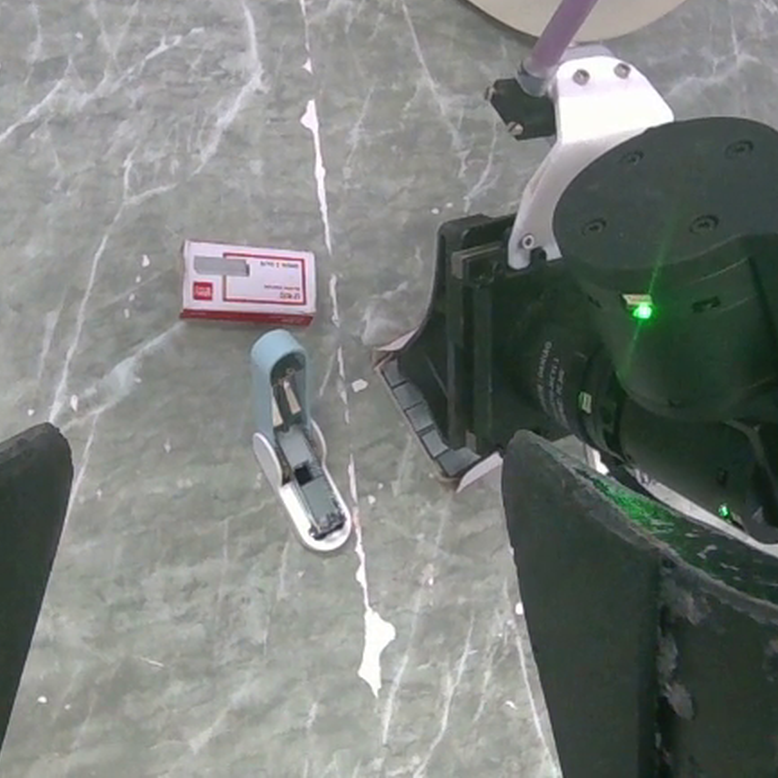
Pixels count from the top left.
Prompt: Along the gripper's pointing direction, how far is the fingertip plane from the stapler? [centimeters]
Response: 12.3cm

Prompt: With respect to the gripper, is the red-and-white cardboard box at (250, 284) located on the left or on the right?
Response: left

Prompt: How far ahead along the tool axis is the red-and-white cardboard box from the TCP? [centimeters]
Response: 19.6cm

